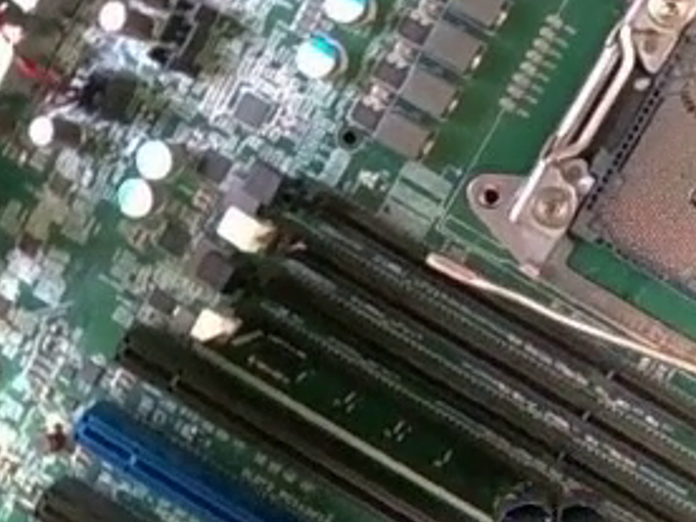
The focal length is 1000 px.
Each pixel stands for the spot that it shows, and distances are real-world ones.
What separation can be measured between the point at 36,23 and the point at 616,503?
0.158 metres

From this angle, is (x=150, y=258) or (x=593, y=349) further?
(x=150, y=258)

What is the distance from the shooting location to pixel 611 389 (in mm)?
201

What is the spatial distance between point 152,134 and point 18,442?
78 mm

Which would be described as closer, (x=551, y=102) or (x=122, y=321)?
(x=551, y=102)

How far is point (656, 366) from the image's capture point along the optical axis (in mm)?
202

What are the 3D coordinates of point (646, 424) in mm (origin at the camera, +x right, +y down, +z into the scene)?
(63, 35, 204)

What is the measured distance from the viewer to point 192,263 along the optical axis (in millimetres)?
224

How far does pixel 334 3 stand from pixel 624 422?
0.345ft

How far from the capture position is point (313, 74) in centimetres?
20.5

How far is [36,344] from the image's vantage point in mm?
236

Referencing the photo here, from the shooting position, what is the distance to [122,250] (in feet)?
0.751

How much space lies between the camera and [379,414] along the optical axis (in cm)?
19.9

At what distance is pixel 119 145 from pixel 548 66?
0.313ft

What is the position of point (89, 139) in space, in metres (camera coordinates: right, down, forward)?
(-0.056, -0.027, 0.228)

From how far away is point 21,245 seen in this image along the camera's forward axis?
235 millimetres

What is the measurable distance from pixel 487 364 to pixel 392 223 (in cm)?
3.6

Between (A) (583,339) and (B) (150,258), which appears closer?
(A) (583,339)

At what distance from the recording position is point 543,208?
19.9cm

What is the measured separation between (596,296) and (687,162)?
0.033 m

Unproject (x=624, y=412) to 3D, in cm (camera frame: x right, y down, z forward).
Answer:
(5.8, 3.2, 20.5)
